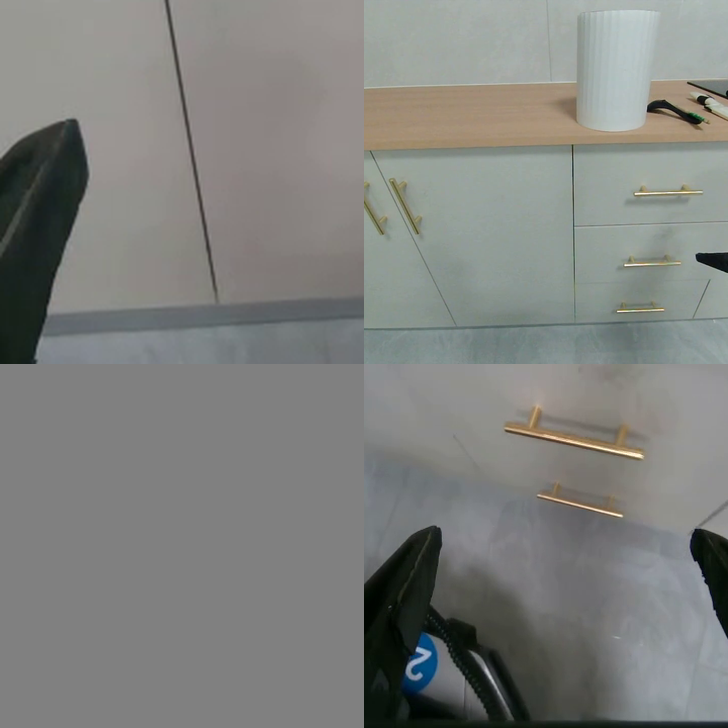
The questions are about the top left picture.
How far away does point 317,158 sit from the point where this was shot? Answer in metres. Reply in plain English.
About 0.630 metres from the camera.
i need the depth for point 352,347
Answer in metres. Reply in plain English.
Approximately 0.859 metres.
Point 107,20 and point 122,169: which one is nearer to the camera? Reply in plain English.
That would be point 107,20.
Which is further into the scene, point 126,182 or point 150,60? Reply in plain English.
Point 126,182 sits farther back.
Depth reading at point 37,46? Answer in metres. Reply in plain English.
It's 0.578 metres away.
